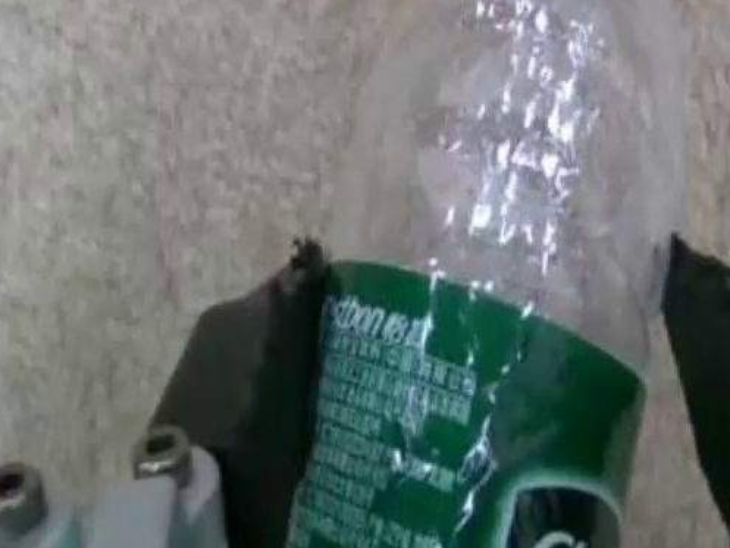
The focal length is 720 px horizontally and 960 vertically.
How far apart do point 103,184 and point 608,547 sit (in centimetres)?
13.1

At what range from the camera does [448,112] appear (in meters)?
0.114

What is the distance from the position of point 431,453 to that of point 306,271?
0.034 m

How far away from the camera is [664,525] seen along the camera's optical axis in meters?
0.151

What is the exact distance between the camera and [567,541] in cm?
10.0

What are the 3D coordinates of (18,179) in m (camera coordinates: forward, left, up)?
(0.179, 0.083, 0.017)

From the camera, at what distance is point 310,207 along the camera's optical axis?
0.169m

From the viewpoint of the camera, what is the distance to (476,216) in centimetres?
11.0

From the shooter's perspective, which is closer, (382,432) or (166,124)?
(382,432)

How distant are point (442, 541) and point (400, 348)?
2.2 cm

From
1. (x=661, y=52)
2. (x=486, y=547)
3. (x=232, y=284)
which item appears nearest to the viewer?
(x=486, y=547)

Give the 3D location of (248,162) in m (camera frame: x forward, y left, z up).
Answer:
(0.173, 0.027, 0.020)

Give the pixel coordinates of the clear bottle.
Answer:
(485,466)

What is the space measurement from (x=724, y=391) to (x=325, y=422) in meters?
0.061

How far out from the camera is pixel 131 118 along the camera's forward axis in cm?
17.8

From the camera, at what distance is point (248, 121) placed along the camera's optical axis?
17.4 cm

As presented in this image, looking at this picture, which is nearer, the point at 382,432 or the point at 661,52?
the point at 382,432

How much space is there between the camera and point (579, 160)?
11.2 cm
